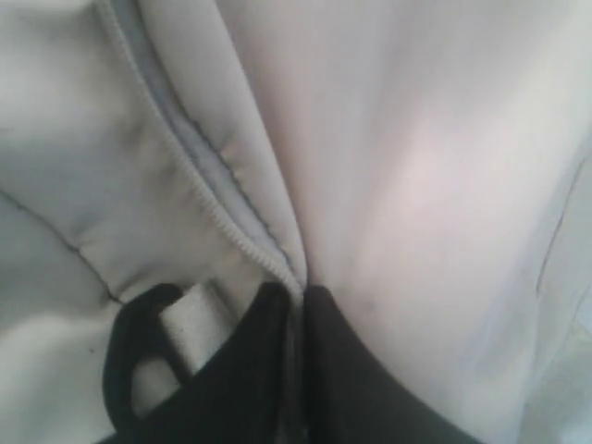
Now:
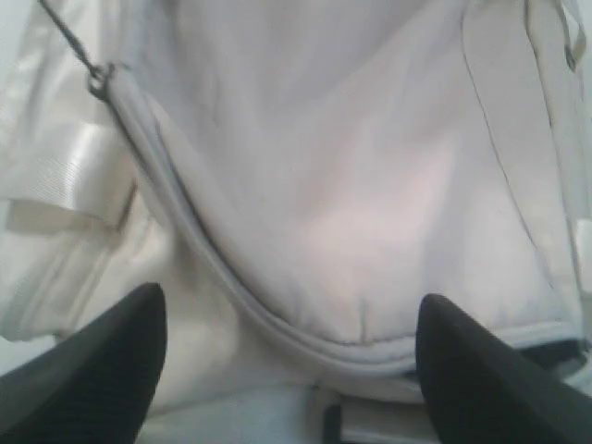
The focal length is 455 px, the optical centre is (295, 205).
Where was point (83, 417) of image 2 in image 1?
on the gripper
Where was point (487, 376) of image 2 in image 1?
on the gripper
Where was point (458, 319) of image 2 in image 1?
on the gripper
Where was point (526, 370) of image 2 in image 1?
on the gripper
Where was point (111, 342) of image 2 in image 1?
on the gripper
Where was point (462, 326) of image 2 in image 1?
on the gripper
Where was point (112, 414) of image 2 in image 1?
on the gripper
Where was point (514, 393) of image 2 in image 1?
on the gripper
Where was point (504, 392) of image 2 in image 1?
on the gripper
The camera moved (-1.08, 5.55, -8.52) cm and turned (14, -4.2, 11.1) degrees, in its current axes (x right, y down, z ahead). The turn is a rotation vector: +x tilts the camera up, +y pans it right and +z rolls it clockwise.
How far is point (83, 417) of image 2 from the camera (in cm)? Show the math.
Match in image 1: it moves with the camera, so can't triangulate
Estimated depth ≈ 7.5 cm
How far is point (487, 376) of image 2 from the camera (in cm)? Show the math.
Match in image 1: it moves with the camera, so can't triangulate
Estimated depth ≈ 8.3 cm
